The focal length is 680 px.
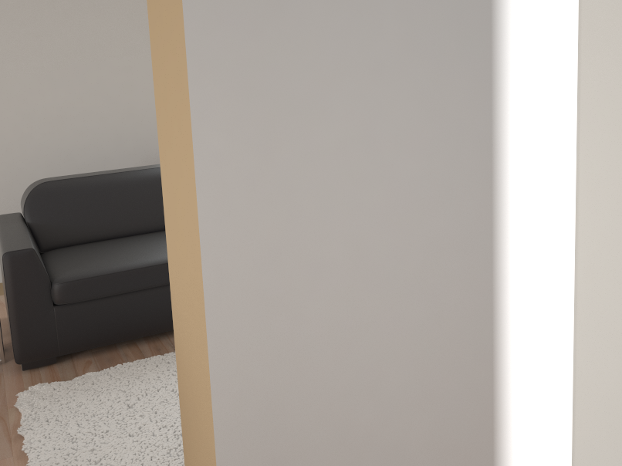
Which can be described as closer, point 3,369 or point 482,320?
point 482,320

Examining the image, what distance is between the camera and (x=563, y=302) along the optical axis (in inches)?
68.2

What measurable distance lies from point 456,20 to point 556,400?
3.27 feet

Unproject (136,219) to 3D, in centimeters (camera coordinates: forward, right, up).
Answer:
(419, -108, 8)

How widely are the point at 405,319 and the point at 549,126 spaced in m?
0.56

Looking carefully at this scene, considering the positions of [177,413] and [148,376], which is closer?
[177,413]

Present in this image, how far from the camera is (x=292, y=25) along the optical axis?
1238 millimetres

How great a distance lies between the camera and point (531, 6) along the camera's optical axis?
149 cm

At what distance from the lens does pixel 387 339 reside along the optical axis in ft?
4.94

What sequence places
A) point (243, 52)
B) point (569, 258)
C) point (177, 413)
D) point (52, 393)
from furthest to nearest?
point (52, 393)
point (177, 413)
point (569, 258)
point (243, 52)

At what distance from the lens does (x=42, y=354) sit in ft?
11.7

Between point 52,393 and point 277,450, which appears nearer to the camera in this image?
point 277,450

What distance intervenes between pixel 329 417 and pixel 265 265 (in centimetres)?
38

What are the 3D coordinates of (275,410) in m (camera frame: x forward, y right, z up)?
(1.41, -0.07, -0.35)

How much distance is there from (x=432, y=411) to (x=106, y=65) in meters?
4.07

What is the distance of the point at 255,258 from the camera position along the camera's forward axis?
1.32 meters

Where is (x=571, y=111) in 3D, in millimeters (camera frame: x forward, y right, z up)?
(1609, 619, 289)

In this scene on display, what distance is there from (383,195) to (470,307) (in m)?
0.37

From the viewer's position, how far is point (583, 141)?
0.57 m

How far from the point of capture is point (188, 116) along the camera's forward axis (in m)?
1.20

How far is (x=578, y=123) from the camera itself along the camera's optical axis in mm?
568

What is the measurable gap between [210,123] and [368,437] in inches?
30.6

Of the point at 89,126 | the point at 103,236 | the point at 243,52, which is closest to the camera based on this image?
the point at 243,52
